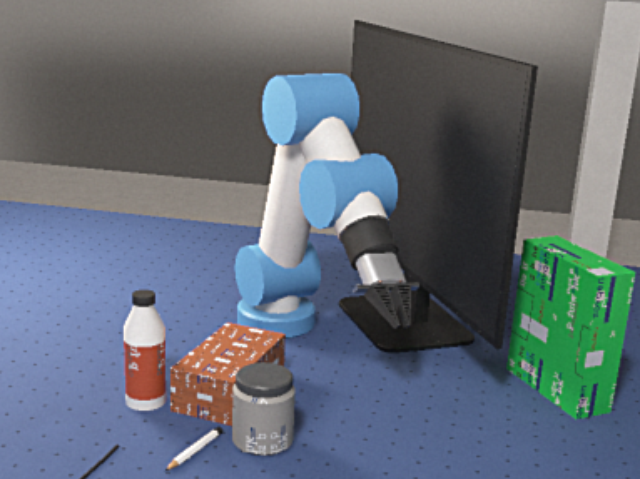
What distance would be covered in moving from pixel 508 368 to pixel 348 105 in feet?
1.52

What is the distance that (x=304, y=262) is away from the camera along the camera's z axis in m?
1.44

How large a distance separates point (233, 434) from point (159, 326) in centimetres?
17.6

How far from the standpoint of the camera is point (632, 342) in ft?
4.89

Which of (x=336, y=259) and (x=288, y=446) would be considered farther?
(x=336, y=259)

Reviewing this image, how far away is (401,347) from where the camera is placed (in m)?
1.41

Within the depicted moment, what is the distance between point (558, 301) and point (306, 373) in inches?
14.73

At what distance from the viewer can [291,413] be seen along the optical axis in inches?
43.56

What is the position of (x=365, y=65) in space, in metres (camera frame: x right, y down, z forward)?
(0.079, -0.307, 1.614)

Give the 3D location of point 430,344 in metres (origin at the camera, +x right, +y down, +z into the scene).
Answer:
(0.174, 0.166, 1.424)

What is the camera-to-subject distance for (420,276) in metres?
1.44

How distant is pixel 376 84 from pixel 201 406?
673mm

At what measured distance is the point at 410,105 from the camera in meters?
1.44

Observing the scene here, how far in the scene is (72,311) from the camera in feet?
4.94

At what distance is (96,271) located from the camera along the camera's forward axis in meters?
1.69
